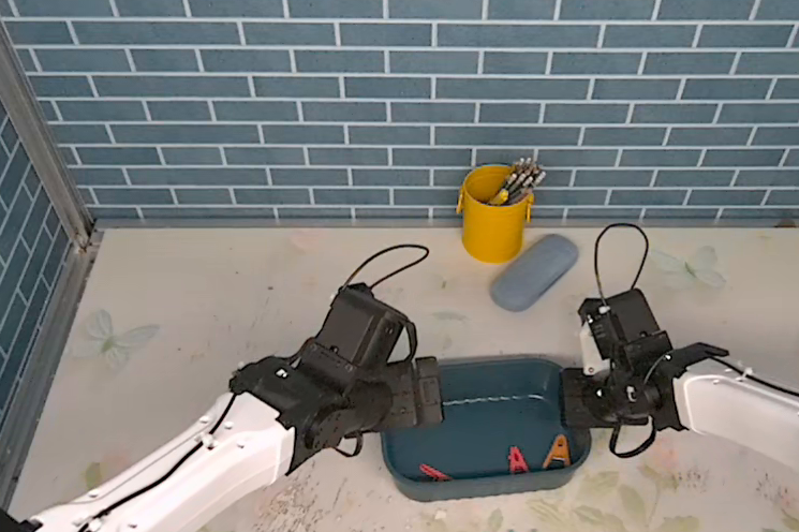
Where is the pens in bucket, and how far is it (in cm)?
(526, 176), 105.9 cm
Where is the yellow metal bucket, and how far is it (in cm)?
(493, 225), 114.2 cm
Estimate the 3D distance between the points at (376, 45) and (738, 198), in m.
0.620
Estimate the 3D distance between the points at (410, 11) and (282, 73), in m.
0.197
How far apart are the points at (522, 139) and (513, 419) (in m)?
0.406
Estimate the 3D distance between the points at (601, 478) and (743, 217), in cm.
55.4
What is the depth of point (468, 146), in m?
1.161
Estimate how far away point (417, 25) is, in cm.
100.4
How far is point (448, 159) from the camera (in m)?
1.179
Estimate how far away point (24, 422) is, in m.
1.049
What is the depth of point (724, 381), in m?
0.657
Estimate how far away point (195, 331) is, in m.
1.105
